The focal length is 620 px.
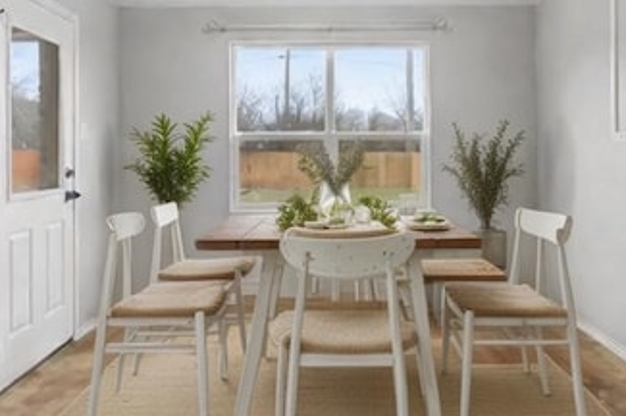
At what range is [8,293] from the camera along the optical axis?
131 inches

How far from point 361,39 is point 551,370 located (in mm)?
2861

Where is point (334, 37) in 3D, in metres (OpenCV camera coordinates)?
(0.17, -1.39, 4.95)

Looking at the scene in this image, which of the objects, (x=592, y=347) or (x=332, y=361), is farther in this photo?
(x=592, y=347)

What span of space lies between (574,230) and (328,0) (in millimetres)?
2542

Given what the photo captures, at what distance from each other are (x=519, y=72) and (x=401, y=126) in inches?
41.1

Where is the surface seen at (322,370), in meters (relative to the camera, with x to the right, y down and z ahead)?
(0.06, 0.86, 3.44)

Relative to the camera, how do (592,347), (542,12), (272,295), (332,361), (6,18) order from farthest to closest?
(542,12)
(592,347)
(6,18)
(272,295)
(332,361)

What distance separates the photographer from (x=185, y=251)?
204 inches

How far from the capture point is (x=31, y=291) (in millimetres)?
3575

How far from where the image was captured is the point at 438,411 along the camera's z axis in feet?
8.25

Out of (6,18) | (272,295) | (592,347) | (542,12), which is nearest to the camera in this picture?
(272,295)

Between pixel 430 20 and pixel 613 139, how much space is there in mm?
1890

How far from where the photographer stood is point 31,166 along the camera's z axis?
356 cm

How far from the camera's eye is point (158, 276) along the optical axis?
3397mm

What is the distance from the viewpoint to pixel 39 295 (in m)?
3.67

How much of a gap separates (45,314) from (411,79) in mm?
3159

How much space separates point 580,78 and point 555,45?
1.78 feet

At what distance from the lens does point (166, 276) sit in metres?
3.40

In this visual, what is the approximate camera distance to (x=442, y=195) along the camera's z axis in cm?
501

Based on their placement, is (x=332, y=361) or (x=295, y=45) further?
(x=295, y=45)

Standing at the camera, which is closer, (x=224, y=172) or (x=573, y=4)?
(x=573, y=4)

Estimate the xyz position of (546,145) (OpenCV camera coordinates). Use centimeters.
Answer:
(182, -49, 477)
